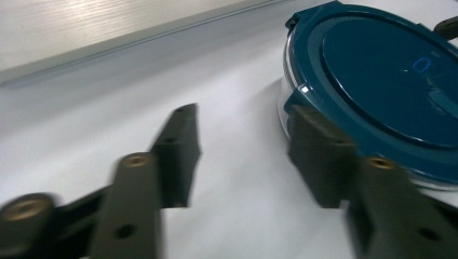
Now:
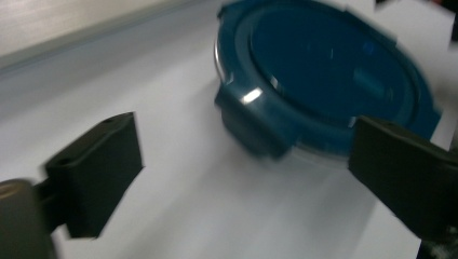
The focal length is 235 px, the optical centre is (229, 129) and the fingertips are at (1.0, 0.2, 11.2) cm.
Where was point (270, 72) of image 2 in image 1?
[342, 80]
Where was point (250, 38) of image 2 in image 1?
[322, 47]
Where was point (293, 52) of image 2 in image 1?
[363, 62]
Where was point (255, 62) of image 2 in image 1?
[327, 71]
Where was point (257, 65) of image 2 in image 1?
[330, 74]
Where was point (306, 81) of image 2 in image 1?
[377, 92]
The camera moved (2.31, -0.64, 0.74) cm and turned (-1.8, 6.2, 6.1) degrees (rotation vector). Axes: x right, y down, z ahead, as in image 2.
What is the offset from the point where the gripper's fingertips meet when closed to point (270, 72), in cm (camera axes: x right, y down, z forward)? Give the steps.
Match in image 1: (342, 80)
Lens distortion: small
With the camera's turn undone = (342, 80) rotated by (1.8, -6.2, -6.1) degrees = (307, 65)
Shift in x = 307 − 270 = 37 px
Pixels from centre = 307 − 229 = 78 px
Depth = (focal length × move right − pixels from centre × move ahead) / shift = (235 × 2.31 − 78 × 0.74) / 37 = (542.85 − 57.72) / 37 = 485.13 / 37 = 13.1 cm
Right of the camera = (x − centre x) × depth / focal length = (270 − 229) × 13.1 / 235 = 2.3 cm
Down from the camera = (y − centre y) × depth / focal length = (72 − 129) × 13.1 / 235 = -3.2 cm
Offset = (right, down, depth) − fingertips = (2.3, -3.2, 13.1) − (1.0, 0.2, 11.2) = (1.3, -3.4, 1.9) cm
Would closing now pinch that exact spot? no
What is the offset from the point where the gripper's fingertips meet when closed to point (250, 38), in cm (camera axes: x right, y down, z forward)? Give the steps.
Match in image 1: (322, 47)
Lens distortion: small
With the camera's turn undone = (322, 47) rotated by (1.8, -6.2, -6.1) degrees = (285, 34)
Shift in x = 285 − 250 = 35 px
Pixels from centre = 285 − 229 = 56 px
Depth = (focal length × move right − pixels from centre × move ahead) / shift = (235 × 2.31 − 56 × 0.74) / 35 = (542.85 − 41.44) / 35 = 501.41 / 35 = 14.3 cm
Right of the camera = (x − centre x) × depth / focal length = (250 − 229) × 14.3 / 235 = 1.3 cm
Down from the camera = (y − centre y) × depth / focal length = (38 − 129) × 14.3 / 235 = -5.5 cm
Offset = (right, down, depth) − fingertips = (1.3, -5.5, 14.3) − (1.0, 0.2, 11.2) = (0.3, -5.7, 3.1) cm
Would closing now pinch that exact spot? no
